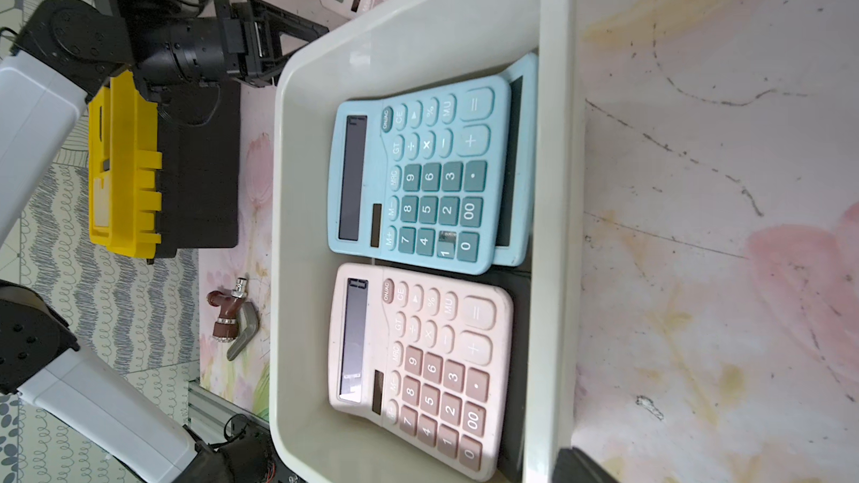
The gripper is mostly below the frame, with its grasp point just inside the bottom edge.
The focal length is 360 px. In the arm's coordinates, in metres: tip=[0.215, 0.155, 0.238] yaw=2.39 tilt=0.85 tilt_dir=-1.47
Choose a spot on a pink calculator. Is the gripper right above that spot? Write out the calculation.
Pink calculator: pixel (420, 330)
Spot straight below the gripper: (588, 353)
Error right in the image ≈ -0.090 m
Error up in the image ≈ 0.016 m
Image right, in the arm's axes = (cos(yaw), sin(yaw)) = (cos(2.39), sin(2.39)) = (-0.731, 0.683)
Image up, in the arm's axes = (-sin(yaw), cos(yaw)) = (-0.683, -0.731)
Move = error right × image right + error up × image up = -0.090 × (-0.731, 0.683) + 0.016 × (-0.683, -0.731) = (0.055, -0.073) m
Target = tip + move = (0.215, 0.155) + (0.055, -0.073) = (0.270, 0.082) m
Length of the move = √(0.055² + (-0.073)²) = 0.091 m
Lined up (within 0.02 m)? 0.091 ≥ 0.02, so no
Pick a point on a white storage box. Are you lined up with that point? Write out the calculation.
White storage box: pixel (492, 9)
Spot straight below the gripper: (588, 353)
Error right in the image ≈ -0.015 m
Error up in the image ≈ 0.184 m
Image right, in the arm's axes = (cos(yaw), sin(yaw)) = (cos(2.39), sin(2.39)) = (-0.731, 0.683)
Image up, in the arm's axes = (-sin(yaw), cos(yaw)) = (-0.683, -0.731)
Move = error right × image right + error up × image up = -0.015 × (-0.731, 0.683) + 0.184 × (-0.683, -0.731) = (-0.115, -0.145) m
Target = tip + move = (0.215, 0.155) + (-0.115, -0.145) = (0.100, 0.010) m
Length of the move = √((-0.115)² + (-0.145)²) = 0.185 m
Lined up (within 0.02 m)? 0.185 ≥ 0.02, so no
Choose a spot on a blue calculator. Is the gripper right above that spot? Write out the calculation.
Blue calculator: pixel (431, 152)
Spot straight below the gripper: (588, 353)
Error right in the image ≈ -0.077 m
Error up in the image ≈ 0.135 m
Image right, in the arm's axes = (cos(yaw), sin(yaw)) = (cos(2.39), sin(2.39)) = (-0.731, 0.683)
Image up, in the arm's axes = (-sin(yaw), cos(yaw)) = (-0.683, -0.731)
Move = error right × image right + error up × image up = -0.077 × (-0.731, 0.683) + 0.135 × (-0.683, -0.731) = (-0.036, -0.151) m
Target = tip + move = (0.215, 0.155) + (-0.036, -0.151) = (0.179, 0.004) m
Length of the move = √((-0.036)² + (-0.151)²) = 0.155 m
Lined up (within 0.02 m)? 0.155 ≥ 0.02, so no
